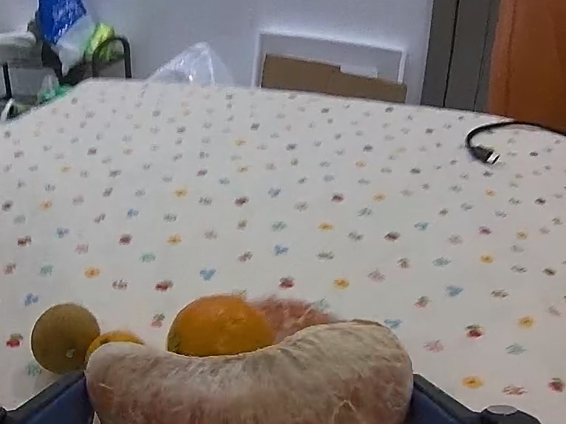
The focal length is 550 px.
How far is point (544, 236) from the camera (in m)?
0.297
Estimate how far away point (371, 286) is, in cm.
25.8
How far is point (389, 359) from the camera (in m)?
0.126
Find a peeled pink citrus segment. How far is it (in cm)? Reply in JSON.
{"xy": [286, 418], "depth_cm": 11.2}
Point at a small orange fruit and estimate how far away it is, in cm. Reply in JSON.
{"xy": [220, 325], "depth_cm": 18.1}
